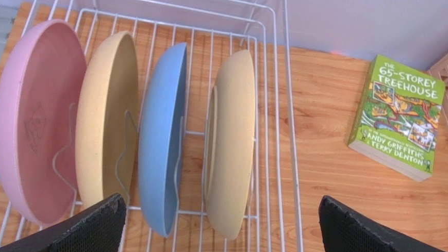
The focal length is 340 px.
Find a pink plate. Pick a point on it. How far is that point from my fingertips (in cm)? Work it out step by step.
Where the fingertips would meet: at (221, 202), depth ≈ 14.9 cm
Pink plate: at (40, 83), depth ≈ 30.9 cm
Forward = object depth - fingertip depth = 30.9 - 14.9 = 16.0 cm
Right of the fingertips ≈ -16.9 cm
Down from the fingertips ≈ -9.0 cm
Straight-line distance = √(forward² + right² + down²) = √(16.0² + (-16.9)² + (-9.0)²) = 25.0 cm
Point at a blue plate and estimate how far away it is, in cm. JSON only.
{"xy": [162, 122], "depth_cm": 27.1}
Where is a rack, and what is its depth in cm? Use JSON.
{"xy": [230, 20], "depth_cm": 54.2}
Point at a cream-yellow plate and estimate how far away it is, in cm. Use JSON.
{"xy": [120, 103], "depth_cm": 35.9}
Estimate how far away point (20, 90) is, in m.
0.253
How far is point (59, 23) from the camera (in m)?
0.306
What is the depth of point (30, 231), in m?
0.386
